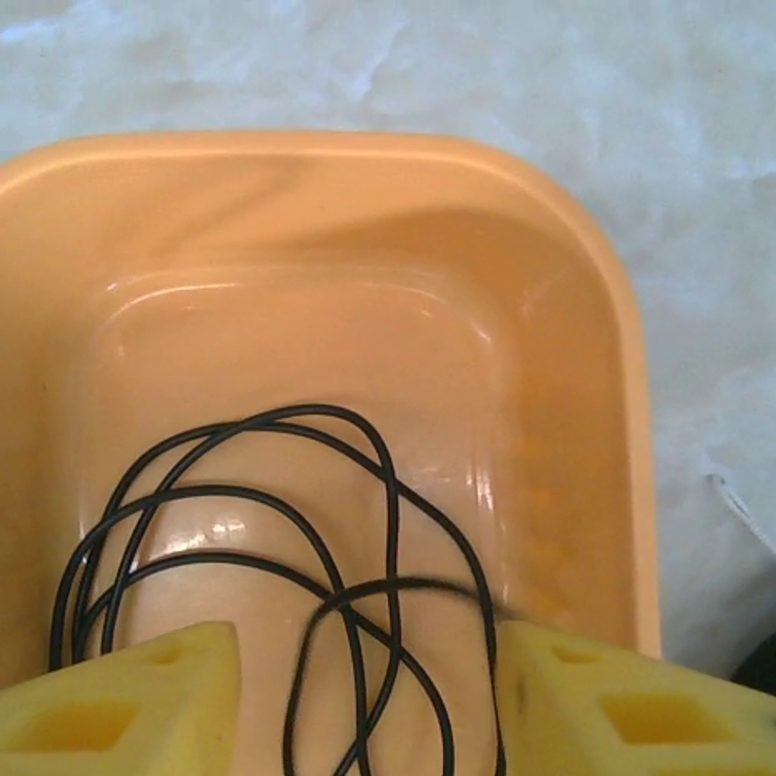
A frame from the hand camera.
To face the orange bin at (265,150) head-on, the arm should shift in its camera frame up.
In the left-right direction, the orange bin at (265,150) is displaced from the claw by 0.9 inches left.
For the fingertips to be even with the orange bin at (265,150), the arm must advance 3.2 inches.
